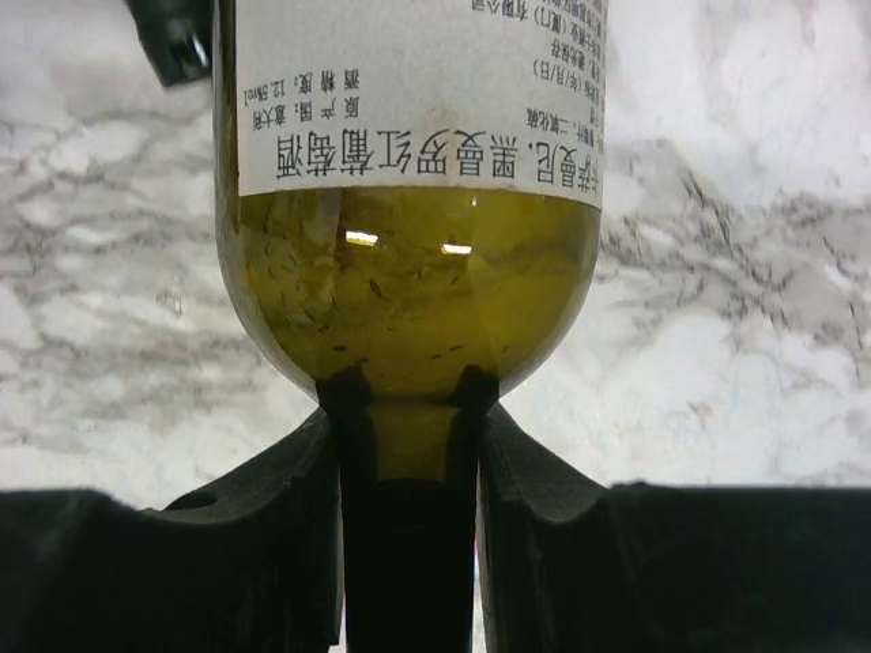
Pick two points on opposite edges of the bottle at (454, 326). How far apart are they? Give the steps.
Actual size ≈ 6.8 cm
Opposite edges: (245, 326), (568, 326)
Apparent size = 568 − 245 = 323 px
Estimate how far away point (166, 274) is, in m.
0.208
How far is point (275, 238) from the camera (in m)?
0.097
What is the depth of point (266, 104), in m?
0.094
